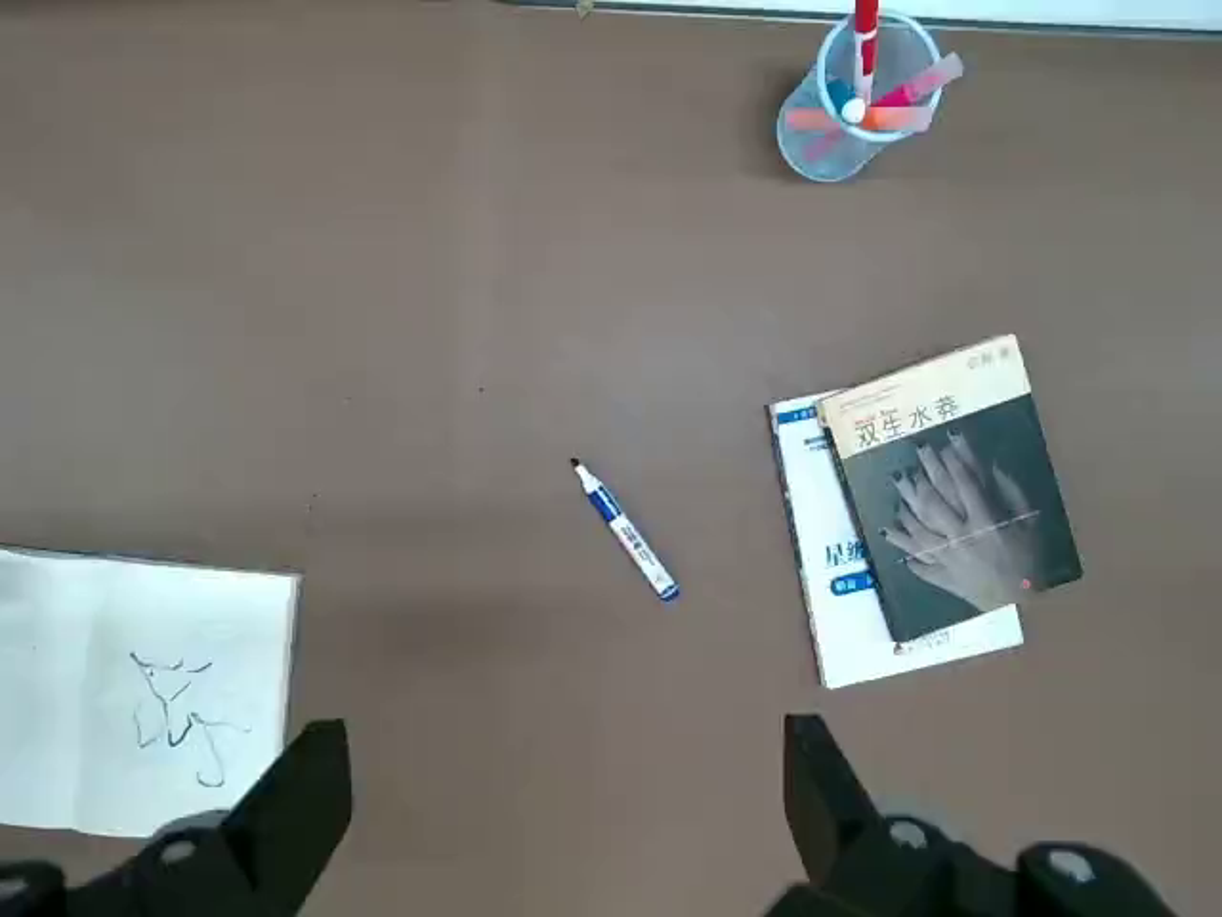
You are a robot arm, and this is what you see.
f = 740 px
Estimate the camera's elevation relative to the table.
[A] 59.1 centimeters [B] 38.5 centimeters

A

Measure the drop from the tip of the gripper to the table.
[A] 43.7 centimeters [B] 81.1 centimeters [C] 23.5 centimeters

A

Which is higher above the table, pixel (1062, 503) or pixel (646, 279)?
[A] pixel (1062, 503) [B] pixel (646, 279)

A

